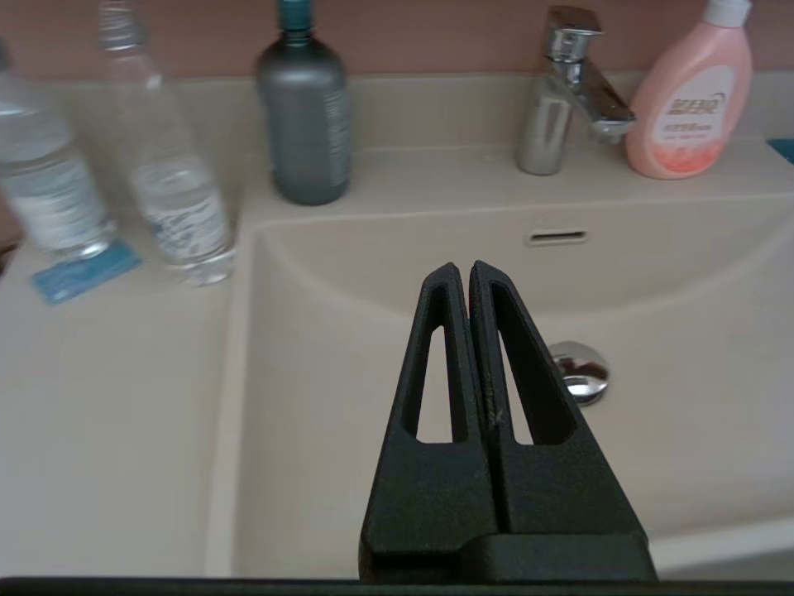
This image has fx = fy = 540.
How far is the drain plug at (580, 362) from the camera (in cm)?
52.3
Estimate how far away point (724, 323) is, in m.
0.548
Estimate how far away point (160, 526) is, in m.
0.333
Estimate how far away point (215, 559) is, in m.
0.262
